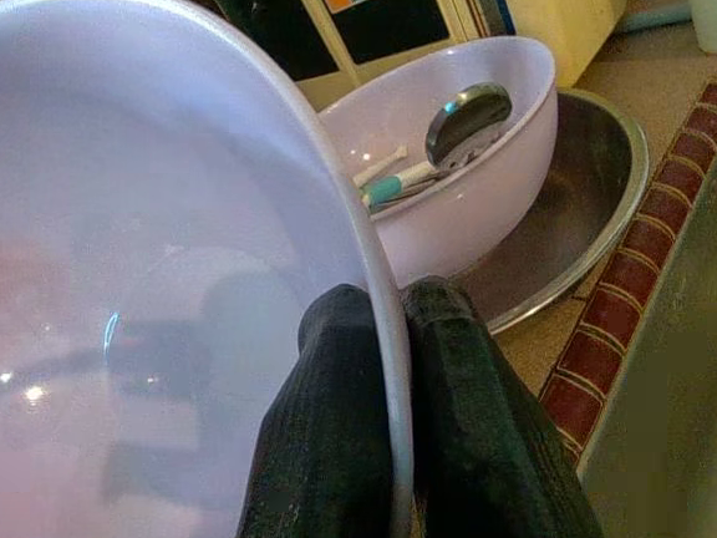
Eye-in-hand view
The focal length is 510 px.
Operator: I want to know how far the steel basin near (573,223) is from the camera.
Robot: 19.6 cm
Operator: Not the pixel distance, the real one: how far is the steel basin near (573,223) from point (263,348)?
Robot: 13.4 cm
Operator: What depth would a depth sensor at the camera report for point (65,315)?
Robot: 13.4 cm
